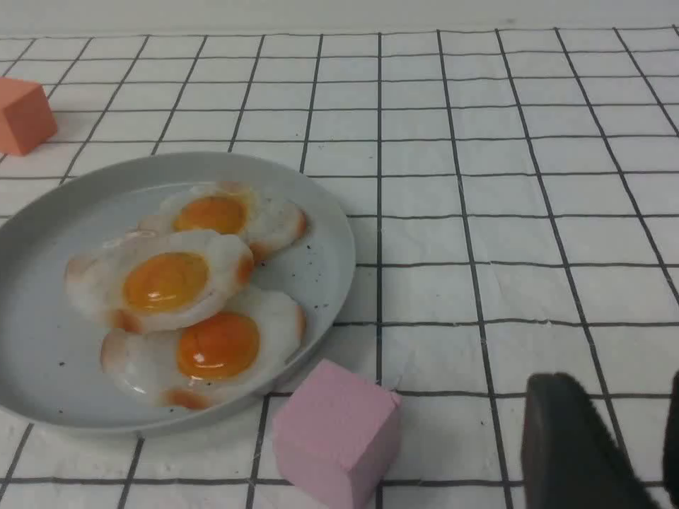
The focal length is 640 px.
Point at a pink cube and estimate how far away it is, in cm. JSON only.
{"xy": [337, 431], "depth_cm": 22.0}
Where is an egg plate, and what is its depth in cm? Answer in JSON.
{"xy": [5, 317], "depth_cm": 30.0}
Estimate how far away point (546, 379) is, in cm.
10.4
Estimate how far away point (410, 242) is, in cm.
34.0
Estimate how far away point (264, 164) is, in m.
0.363
